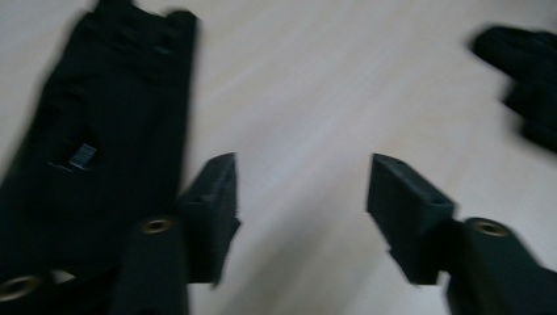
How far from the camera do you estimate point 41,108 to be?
16.5cm

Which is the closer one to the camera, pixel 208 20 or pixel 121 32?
pixel 121 32

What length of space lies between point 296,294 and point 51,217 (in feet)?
0.393

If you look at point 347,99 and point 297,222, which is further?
point 347,99

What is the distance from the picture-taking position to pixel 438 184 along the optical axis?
6.02 inches

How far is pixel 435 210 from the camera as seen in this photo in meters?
0.069

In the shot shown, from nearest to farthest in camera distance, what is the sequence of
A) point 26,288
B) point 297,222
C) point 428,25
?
point 26,288 → point 297,222 → point 428,25

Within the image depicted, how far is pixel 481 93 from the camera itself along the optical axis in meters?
0.183

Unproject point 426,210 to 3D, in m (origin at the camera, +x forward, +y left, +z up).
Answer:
(0.069, -0.036, -0.013)

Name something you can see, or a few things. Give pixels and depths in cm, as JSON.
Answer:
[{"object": "black glove", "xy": [99, 151], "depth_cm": 15.0}]

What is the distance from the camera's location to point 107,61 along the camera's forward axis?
18.1 centimetres

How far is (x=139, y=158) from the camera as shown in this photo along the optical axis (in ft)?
0.488

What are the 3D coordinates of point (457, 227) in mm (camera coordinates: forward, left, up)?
(68, -43, -17)

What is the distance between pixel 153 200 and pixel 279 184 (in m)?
0.064

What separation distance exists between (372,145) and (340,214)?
0.047 m

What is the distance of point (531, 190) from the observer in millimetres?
150

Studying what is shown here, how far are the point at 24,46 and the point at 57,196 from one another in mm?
150

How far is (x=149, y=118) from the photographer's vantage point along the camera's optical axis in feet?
0.528
